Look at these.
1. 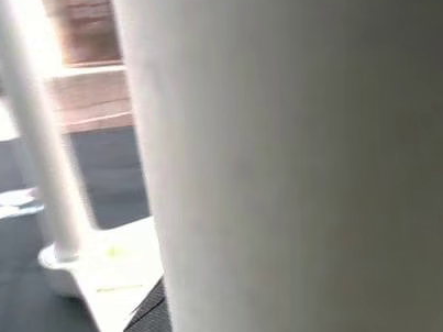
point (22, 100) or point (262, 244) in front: point (262, 244)
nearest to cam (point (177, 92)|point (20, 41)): point (177, 92)
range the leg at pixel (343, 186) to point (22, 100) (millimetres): 337
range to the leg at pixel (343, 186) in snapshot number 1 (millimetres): 40
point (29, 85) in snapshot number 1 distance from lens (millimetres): 331
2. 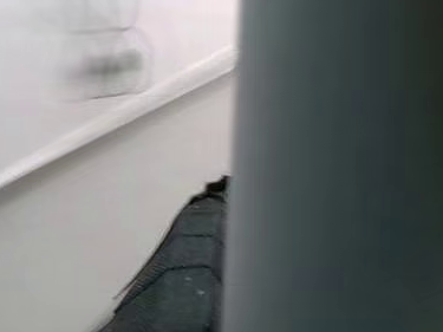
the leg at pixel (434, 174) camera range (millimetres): 46
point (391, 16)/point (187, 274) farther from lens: point (187, 274)
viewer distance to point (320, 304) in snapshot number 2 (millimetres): 56
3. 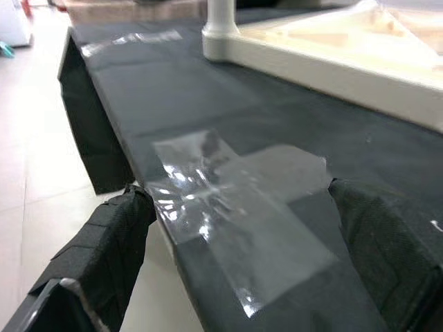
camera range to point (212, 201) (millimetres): 173
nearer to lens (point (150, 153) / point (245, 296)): point (245, 296)
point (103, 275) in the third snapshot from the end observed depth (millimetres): 375
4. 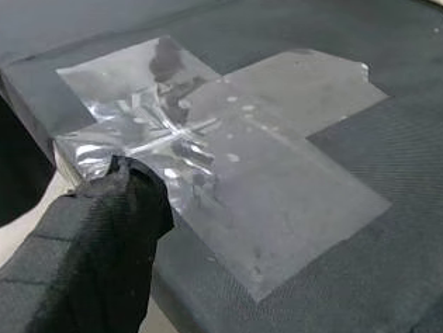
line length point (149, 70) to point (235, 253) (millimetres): 117
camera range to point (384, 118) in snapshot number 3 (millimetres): 269
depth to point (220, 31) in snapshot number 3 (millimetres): 407
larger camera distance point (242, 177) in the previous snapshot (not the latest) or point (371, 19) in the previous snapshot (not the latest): point (371, 19) in the previous snapshot (not the latest)
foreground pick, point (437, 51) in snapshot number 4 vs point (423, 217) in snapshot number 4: point (423, 217) in snapshot number 4
